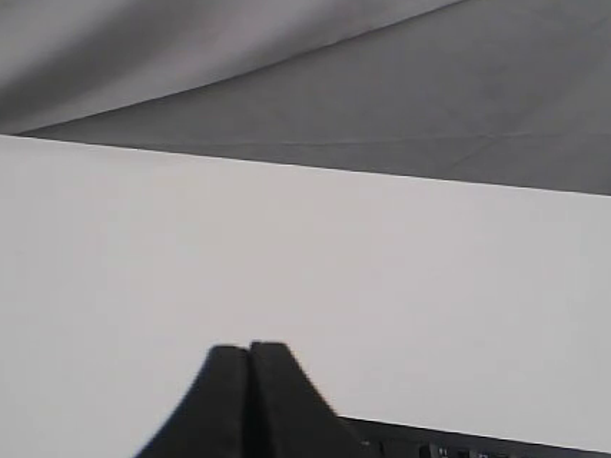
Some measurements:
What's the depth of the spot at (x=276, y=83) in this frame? roughly 1029 millimeters
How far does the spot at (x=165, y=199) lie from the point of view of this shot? roughly 561 millimeters
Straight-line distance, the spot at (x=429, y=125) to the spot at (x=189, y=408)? roughly 1016 millimeters
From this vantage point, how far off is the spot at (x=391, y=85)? roughly 1036 millimeters
